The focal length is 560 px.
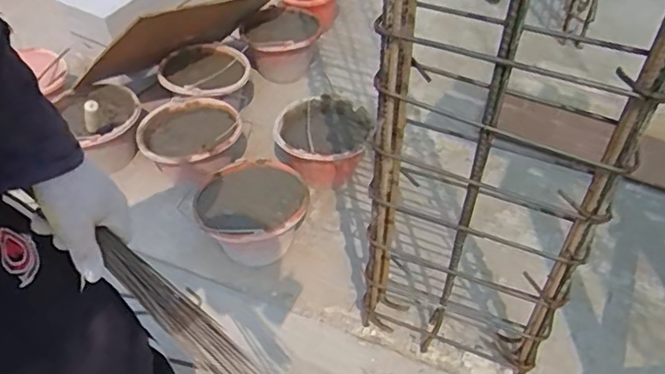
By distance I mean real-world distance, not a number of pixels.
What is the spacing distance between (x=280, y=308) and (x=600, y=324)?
2.262ft

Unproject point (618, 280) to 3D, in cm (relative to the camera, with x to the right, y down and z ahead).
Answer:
(63.3, 20.8, 124.7)

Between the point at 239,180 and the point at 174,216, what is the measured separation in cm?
20.5

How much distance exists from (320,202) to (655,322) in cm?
79.3

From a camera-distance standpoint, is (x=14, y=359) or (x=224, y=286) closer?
(x=14, y=359)

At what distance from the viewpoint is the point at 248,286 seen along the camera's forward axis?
51.07 inches

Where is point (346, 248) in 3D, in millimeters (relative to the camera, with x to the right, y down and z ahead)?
(35, 147, 1350)

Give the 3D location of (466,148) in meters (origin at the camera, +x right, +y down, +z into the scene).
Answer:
(0.365, -0.103, 1.533)

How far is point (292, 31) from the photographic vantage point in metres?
1.769

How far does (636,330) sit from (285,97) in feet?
3.784

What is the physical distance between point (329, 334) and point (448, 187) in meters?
0.476

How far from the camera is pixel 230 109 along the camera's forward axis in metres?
1.498

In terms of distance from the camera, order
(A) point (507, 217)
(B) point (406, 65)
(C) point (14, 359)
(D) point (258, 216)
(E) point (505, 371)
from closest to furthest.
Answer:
(C) point (14, 359) < (B) point (406, 65) < (E) point (505, 371) < (D) point (258, 216) < (A) point (507, 217)

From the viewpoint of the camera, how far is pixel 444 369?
1134 mm

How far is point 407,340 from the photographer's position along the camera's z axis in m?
1.165

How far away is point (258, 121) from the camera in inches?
70.37

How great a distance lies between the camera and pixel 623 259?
127.0cm

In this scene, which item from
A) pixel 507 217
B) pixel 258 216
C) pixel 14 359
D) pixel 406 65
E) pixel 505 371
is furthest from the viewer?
pixel 507 217

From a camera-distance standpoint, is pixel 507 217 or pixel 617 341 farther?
pixel 507 217

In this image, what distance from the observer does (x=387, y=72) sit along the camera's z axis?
737 millimetres

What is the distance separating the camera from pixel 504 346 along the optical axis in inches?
44.22

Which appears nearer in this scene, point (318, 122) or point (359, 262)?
point (359, 262)

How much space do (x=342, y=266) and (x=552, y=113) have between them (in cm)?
75.2
